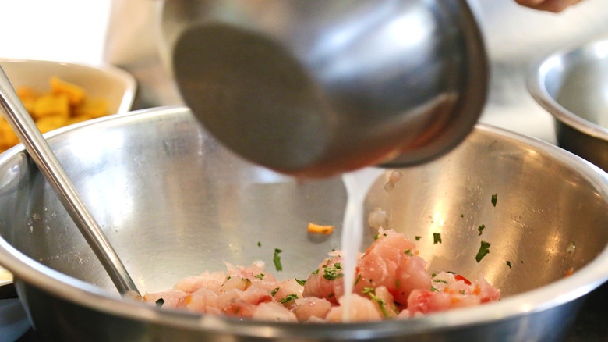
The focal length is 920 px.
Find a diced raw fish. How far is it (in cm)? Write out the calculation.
Location: (311, 308)
Edges: (292, 311), (330, 306)
Size in pixels = √((330 − 292)² + (311 − 306)²) = 38 px
Real size ≈ 1.7 cm
Distance from the camera = focal length × real size ÷ size in pixels = 920 × 1.7 ÷ 38 = 41.2 cm
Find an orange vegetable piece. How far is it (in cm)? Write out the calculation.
Location: (51, 106)
Edges: (33, 108), (68, 104)
Size in pixels = √((68 − 33)² + (108 − 104)²) = 35 px
Real size ≈ 2.6 cm
Distance from the camera = focal length × real size ÷ size in pixels = 920 × 2.6 ÷ 35 = 68.3 cm
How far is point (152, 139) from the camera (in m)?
0.495
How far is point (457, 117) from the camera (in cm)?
34.6
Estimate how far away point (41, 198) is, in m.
0.443
